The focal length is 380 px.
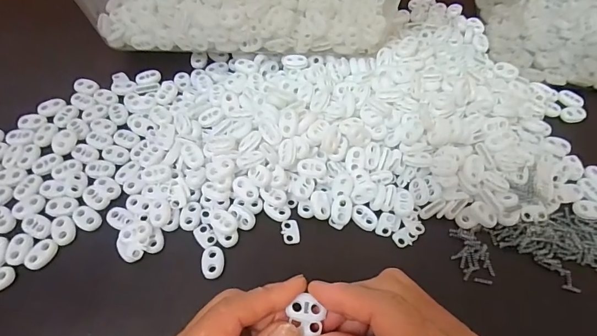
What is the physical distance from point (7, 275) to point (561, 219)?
40.7 cm

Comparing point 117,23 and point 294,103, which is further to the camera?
point 117,23

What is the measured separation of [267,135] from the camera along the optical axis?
0.975 feet

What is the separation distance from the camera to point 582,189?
1.022 ft

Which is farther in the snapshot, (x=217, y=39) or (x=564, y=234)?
(x=217, y=39)

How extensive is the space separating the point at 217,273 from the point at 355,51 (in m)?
0.222

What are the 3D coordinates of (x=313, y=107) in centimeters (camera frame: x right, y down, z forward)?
(1.2, -4.8, 30.5)

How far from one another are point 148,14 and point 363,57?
0.649 ft

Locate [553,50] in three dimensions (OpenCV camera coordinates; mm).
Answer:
(253, -116, 381)

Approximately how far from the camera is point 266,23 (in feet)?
1.067

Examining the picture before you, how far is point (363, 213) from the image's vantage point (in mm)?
293

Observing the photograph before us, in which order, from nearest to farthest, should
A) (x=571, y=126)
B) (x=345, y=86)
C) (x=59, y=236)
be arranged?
(x=59, y=236) → (x=345, y=86) → (x=571, y=126)

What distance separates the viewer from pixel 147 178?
296 millimetres

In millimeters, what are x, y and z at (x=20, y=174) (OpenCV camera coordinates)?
(-218, 5, 300)

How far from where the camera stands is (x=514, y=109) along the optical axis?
1.066 ft

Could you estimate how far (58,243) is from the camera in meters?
0.274

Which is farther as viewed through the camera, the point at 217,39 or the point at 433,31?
the point at 433,31

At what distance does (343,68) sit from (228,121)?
0.370 feet

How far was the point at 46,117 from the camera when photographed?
32.9 cm

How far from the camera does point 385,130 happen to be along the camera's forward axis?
0.999 ft

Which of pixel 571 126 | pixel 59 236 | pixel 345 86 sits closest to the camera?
pixel 59 236

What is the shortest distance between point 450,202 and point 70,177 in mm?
294

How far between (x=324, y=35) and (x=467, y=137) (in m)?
0.147
